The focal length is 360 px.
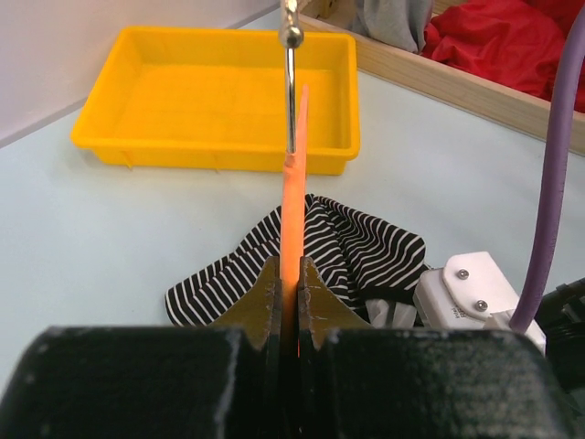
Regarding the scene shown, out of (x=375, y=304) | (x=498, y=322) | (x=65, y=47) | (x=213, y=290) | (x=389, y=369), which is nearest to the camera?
(x=389, y=369)

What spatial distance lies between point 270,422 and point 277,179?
0.439m

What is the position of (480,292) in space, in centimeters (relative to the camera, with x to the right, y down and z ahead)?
(9.6, 3.6, 18.5)

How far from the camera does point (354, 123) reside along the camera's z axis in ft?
1.556

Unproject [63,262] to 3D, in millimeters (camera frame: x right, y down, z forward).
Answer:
(-284, 48, 432)

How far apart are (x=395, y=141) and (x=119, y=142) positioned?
0.384 metres

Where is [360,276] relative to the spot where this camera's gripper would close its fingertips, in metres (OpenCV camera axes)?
(0.066, 0.036, 0.205)

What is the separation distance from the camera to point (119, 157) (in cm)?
48.3

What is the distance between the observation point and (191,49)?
58.9cm

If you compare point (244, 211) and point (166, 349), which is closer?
point (166, 349)

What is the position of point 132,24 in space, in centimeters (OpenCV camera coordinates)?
(-26.3, -32.1, 57.2)

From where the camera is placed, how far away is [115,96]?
535 mm

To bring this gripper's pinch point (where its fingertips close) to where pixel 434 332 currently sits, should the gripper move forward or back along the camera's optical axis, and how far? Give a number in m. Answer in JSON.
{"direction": "back", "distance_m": 0.114}

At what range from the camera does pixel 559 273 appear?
1.428 ft

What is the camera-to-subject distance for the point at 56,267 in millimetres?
429

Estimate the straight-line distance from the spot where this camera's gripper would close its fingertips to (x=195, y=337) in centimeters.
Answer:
11.5

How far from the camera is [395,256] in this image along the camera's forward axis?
0.345 m

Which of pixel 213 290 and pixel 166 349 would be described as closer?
pixel 166 349

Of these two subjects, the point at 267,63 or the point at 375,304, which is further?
the point at 267,63

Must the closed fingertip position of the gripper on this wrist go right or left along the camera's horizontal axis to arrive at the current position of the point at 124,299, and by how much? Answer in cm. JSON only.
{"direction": "left", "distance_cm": 19.6}

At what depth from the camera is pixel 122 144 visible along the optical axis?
17.79 inches

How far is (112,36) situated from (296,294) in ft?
2.060

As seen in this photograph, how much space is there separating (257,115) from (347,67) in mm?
155

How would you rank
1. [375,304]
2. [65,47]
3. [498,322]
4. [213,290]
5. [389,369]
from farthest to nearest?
[65,47] > [213,290] > [375,304] > [498,322] > [389,369]

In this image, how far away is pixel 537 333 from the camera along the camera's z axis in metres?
0.172

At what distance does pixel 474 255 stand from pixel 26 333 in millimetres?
454

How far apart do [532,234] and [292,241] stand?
452 mm
